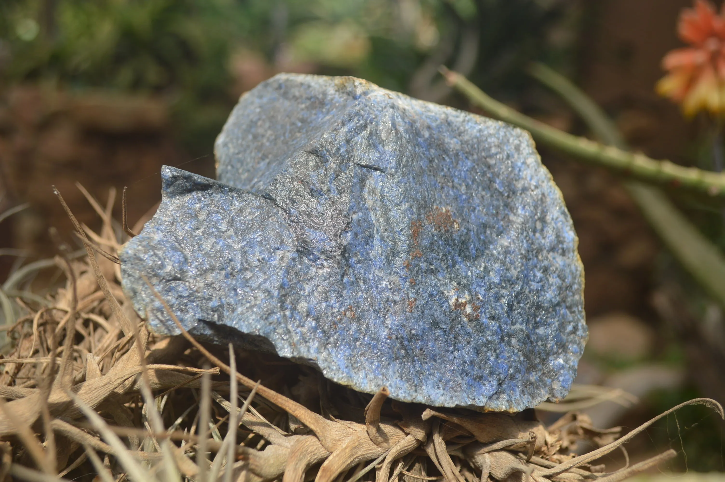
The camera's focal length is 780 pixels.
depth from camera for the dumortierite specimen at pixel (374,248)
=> 20.6 cm.
